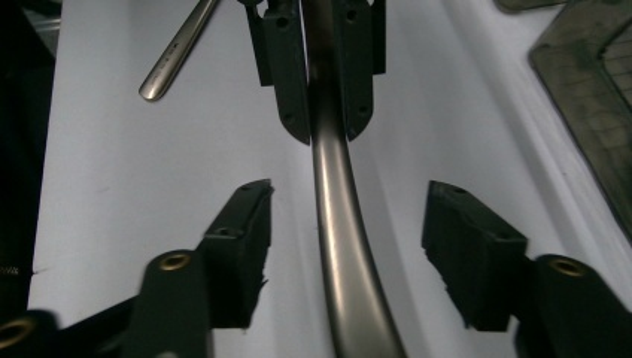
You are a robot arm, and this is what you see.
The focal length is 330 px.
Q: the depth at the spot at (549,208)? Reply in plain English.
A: In camera coordinates, the spot at (549,208) has a depth of 153 millimeters.
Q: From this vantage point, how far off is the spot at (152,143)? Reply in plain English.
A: The spot at (152,143) appears at a camera distance of 169 millimeters.
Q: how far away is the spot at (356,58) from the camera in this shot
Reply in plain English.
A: From where the picture was taken, the spot at (356,58) is about 87 millimeters away.
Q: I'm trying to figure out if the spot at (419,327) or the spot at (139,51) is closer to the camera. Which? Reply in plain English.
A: Of the spot at (419,327) and the spot at (139,51), the lower depth value goes to the spot at (419,327).
